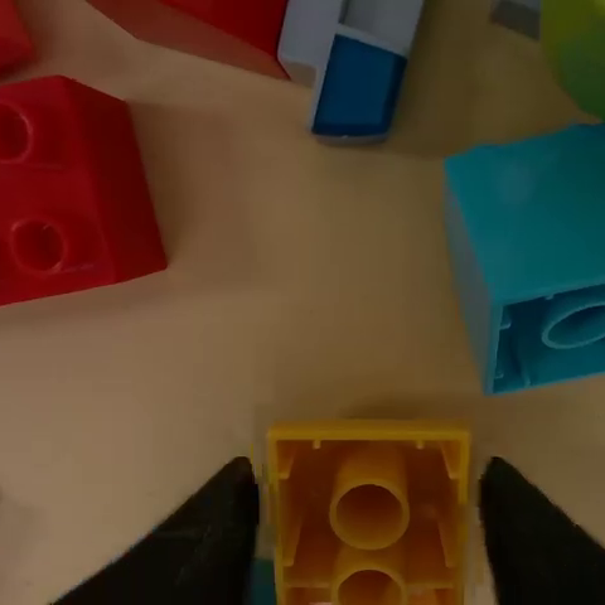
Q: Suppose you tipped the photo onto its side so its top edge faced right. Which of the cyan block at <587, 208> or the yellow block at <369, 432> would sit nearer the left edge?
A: the yellow block
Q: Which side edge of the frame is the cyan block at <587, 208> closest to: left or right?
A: right
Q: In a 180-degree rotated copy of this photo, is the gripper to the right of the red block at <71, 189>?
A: no
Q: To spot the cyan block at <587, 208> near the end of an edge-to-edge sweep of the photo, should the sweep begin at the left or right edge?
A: left
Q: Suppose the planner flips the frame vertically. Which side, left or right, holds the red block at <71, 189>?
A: left
